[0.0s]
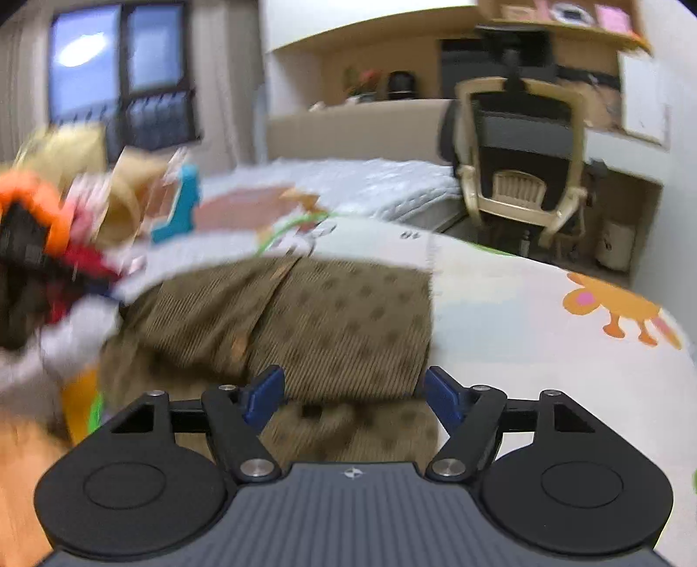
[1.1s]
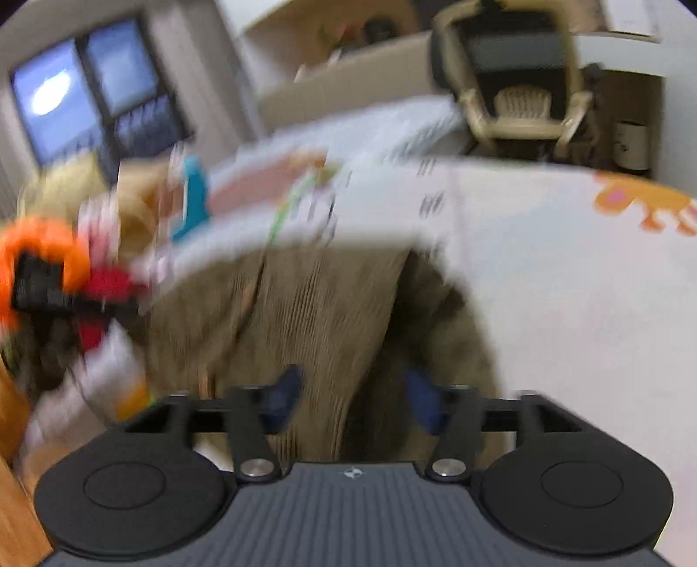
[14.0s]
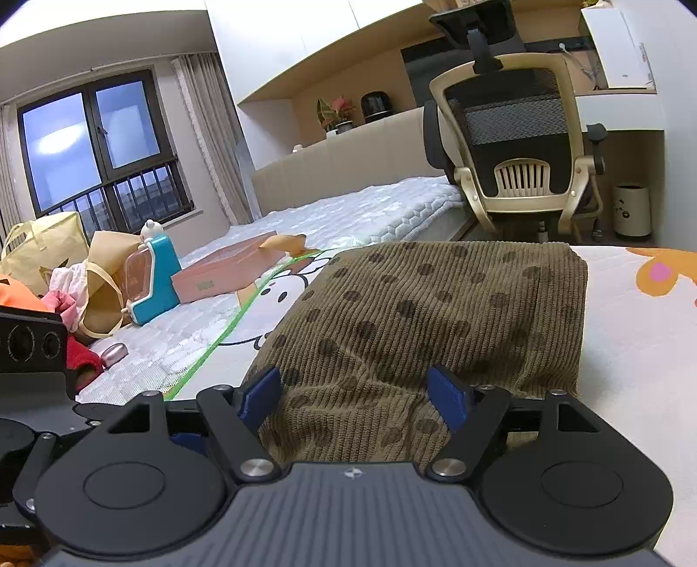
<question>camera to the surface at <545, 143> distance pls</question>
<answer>79.1cm</answer>
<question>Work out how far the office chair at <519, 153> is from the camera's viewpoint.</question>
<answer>86.1cm</answer>
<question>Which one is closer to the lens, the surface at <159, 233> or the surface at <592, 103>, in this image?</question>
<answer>the surface at <159, 233></answer>
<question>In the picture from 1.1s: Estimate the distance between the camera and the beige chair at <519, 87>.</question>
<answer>83.0cm</answer>
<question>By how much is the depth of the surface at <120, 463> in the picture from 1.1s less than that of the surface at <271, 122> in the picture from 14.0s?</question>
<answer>212.7cm</answer>
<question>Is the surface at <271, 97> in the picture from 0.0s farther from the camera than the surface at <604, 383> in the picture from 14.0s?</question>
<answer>yes</answer>
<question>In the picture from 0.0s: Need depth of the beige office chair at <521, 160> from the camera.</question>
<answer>95.6cm</answer>
